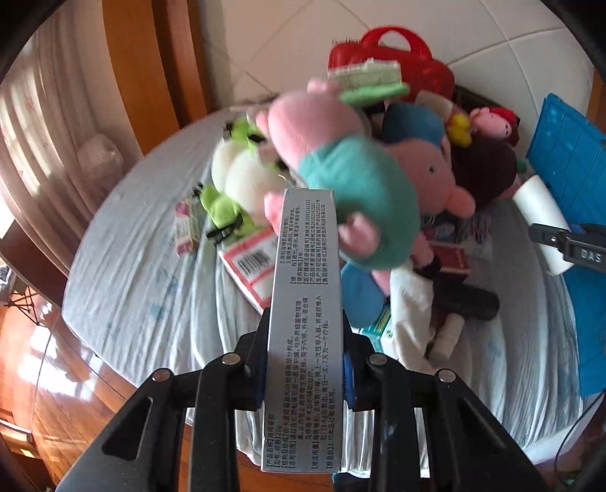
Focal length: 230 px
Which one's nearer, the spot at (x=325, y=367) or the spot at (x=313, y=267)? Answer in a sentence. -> Of the spot at (x=325, y=367) and the spot at (x=313, y=267), the lower depth value goes to the spot at (x=325, y=367).
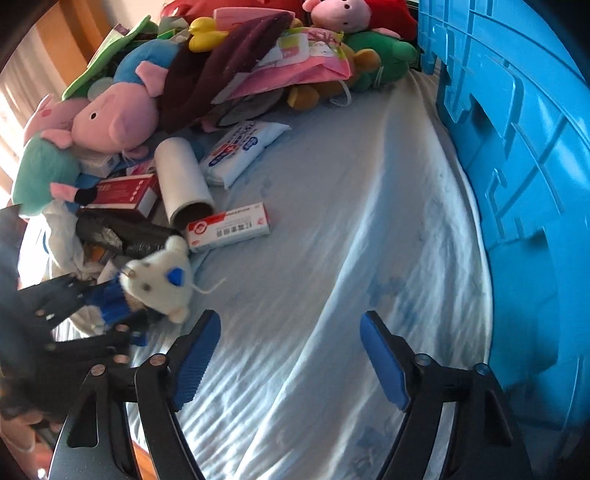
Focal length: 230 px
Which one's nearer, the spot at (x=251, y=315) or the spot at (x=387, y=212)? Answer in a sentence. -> Of the spot at (x=251, y=315) and the spot at (x=387, y=212), the lower depth value goes to the spot at (x=251, y=315).
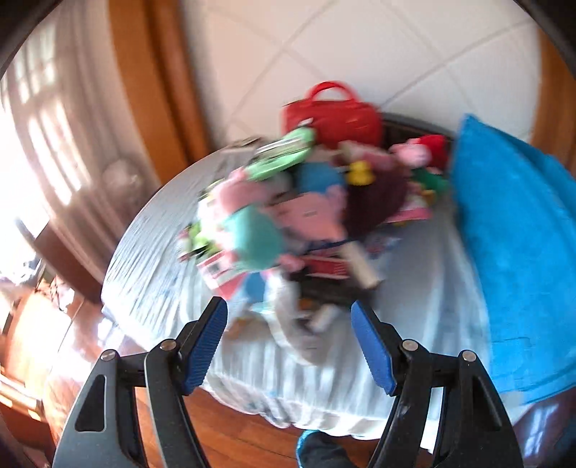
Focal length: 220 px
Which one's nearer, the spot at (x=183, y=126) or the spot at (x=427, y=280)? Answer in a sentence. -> Of the spot at (x=183, y=126) and the spot at (x=427, y=280), the lower depth value goes to the spot at (x=427, y=280).
